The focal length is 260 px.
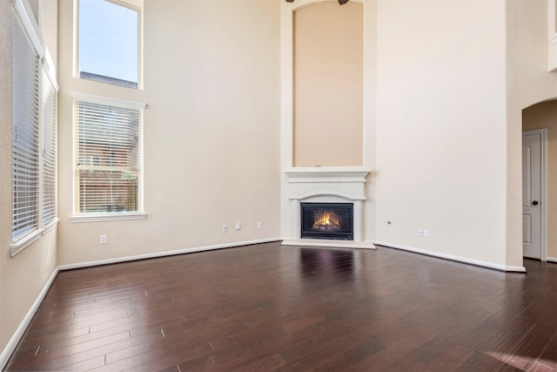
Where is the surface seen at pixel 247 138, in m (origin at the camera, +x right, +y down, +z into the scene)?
(-0.59, -0.90, 4.94)

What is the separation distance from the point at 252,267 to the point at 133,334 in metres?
1.81

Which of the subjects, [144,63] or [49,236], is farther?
[144,63]

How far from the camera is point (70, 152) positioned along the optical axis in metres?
3.41

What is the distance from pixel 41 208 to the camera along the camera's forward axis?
2.48 metres

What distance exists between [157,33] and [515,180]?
18.1 feet

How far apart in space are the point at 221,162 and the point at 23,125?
2.77 metres

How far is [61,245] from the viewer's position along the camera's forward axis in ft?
11.0

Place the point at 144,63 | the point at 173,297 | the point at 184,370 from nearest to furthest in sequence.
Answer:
the point at 184,370
the point at 173,297
the point at 144,63

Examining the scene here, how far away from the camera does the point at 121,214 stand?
375cm

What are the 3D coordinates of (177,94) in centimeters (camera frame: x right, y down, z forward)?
(-164, -149, 424)

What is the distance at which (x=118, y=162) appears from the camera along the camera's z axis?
12.5ft

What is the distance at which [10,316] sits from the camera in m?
1.74

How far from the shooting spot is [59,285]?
2.89 meters

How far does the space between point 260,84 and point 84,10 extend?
2.82 m

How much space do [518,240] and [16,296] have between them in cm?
523

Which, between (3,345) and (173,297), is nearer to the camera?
(3,345)

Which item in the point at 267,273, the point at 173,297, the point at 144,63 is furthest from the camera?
the point at 144,63

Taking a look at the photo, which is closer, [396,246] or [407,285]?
[407,285]

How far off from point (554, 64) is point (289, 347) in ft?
15.4

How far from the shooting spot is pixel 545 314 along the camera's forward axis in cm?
226

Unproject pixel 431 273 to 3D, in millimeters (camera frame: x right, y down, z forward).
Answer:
(1942, 1118, 3297)

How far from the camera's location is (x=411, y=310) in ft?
7.59
